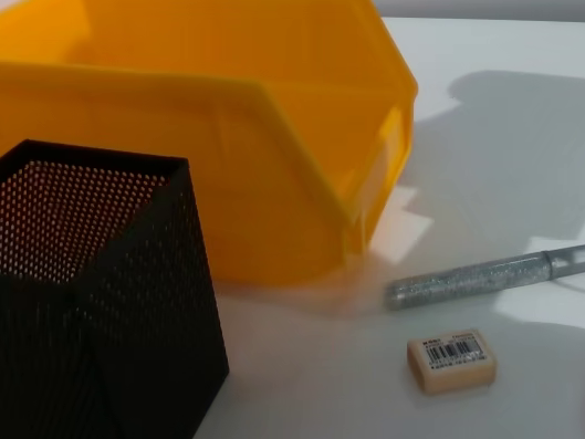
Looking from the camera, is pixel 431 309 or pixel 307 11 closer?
pixel 431 309

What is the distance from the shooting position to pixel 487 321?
31.6 cm

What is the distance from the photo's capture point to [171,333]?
24.5cm

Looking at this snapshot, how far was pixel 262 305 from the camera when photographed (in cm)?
33.8

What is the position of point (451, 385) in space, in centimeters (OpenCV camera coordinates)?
(6.6, 6.9, 28.0)

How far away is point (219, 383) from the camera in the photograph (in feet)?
0.96

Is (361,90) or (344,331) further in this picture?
(361,90)

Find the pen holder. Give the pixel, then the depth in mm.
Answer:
[81,310], 193 mm

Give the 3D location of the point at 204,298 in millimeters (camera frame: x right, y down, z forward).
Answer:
(-35, 31, 265)

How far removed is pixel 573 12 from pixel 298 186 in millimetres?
488

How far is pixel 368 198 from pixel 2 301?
0.18m

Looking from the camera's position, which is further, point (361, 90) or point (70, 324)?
point (361, 90)

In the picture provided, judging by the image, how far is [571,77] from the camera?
52.7 cm

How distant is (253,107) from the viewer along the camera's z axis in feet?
0.89

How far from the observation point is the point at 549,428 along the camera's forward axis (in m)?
0.26

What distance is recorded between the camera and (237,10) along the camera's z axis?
1.299 feet

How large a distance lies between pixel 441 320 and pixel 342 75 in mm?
158

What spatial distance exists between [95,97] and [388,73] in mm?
168
